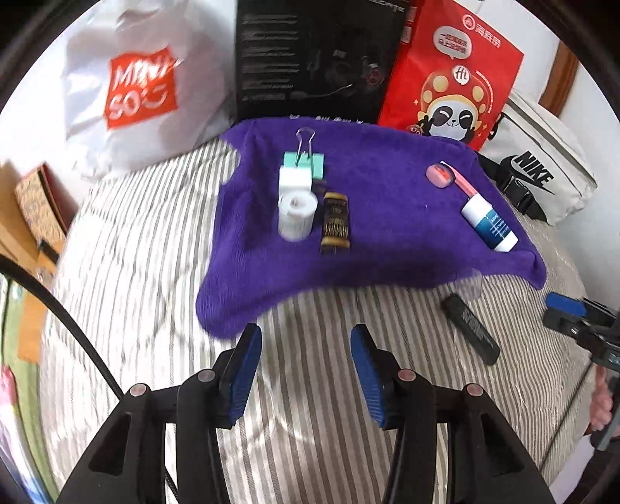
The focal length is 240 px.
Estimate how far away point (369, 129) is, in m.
0.264
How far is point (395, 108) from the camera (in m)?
0.270
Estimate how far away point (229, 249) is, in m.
0.148
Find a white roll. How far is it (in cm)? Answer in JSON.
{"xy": [298, 205], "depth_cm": 17.8}
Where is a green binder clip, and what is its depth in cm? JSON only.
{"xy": [293, 160], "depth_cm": 22.6}
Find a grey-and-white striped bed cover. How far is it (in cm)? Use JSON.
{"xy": [306, 440], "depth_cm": 12.5}
